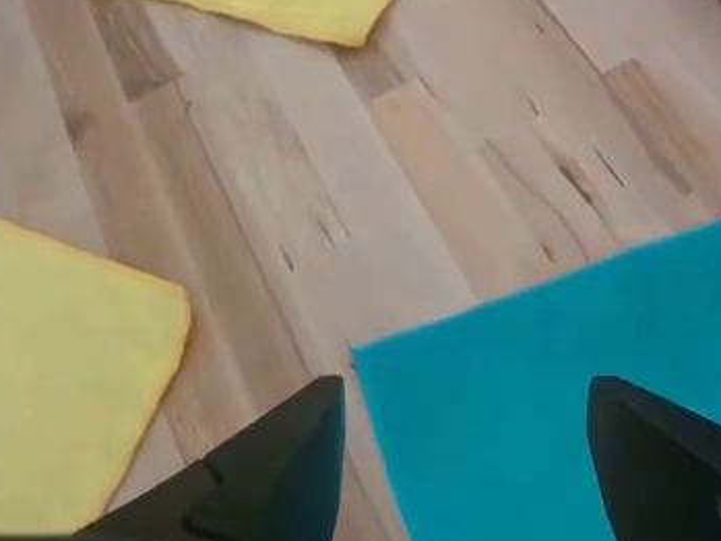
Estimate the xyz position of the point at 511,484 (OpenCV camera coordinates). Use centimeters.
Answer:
(7.2, 10.1, 31.2)

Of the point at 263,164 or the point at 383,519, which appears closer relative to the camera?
the point at 383,519

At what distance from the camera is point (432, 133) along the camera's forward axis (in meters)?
0.395

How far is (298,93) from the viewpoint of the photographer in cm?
42.5

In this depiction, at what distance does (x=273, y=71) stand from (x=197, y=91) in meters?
0.051

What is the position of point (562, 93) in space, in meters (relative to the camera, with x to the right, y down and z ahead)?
(0.119, -0.104, 0.389)

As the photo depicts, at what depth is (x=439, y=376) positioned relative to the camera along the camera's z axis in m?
0.339

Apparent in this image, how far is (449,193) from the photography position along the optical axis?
1.241ft

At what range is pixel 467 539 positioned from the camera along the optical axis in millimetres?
306

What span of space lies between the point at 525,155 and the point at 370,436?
0.178 metres

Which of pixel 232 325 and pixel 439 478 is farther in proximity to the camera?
pixel 232 325

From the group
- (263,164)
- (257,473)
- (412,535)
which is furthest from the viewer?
(263,164)

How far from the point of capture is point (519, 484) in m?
0.311

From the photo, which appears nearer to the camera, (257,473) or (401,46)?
(257,473)

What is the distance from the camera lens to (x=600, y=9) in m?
0.407

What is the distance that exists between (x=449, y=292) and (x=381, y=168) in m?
0.087

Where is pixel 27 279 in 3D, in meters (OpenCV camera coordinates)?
(-0.194, 0.006, 0.406)

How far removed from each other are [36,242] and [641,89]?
14.53 inches

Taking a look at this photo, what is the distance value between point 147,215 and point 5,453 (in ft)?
0.496

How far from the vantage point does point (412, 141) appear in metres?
0.396

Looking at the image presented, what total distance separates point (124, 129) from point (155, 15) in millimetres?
92

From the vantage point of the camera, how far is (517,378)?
33.0 centimetres

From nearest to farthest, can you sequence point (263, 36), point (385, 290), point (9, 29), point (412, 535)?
point (412, 535) → point (385, 290) → point (263, 36) → point (9, 29)
